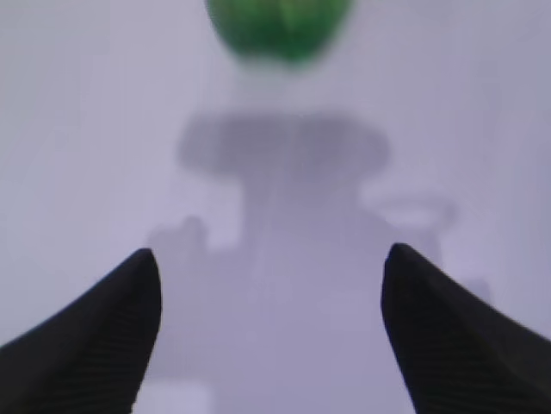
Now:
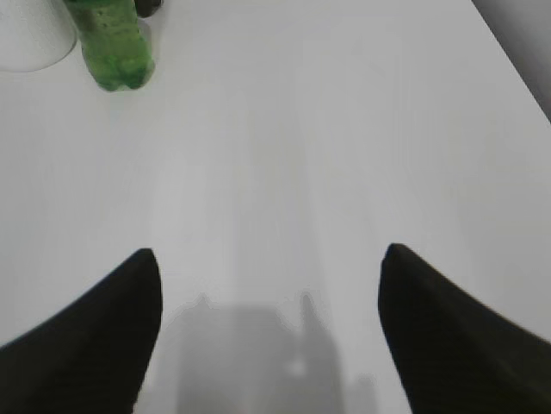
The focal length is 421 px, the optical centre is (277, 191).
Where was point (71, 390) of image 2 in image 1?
on the gripper
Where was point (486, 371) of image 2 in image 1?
on the gripper
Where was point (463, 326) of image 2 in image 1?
on the gripper
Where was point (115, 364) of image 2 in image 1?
on the gripper
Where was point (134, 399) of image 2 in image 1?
on the gripper
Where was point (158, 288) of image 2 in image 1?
on the gripper
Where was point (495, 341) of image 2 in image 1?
on the gripper
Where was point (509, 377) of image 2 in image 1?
on the gripper
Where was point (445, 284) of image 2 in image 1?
on the gripper
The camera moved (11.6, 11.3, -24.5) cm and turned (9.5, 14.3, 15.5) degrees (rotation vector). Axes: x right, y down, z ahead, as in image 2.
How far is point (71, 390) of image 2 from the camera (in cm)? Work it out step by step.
Same point in image 1: it moves with the camera, so can't triangulate
Depth ≈ 7.0 cm
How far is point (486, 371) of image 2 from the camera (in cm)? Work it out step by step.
Same point in image 1: it moves with the camera, so can't triangulate
Depth ≈ 6.7 cm
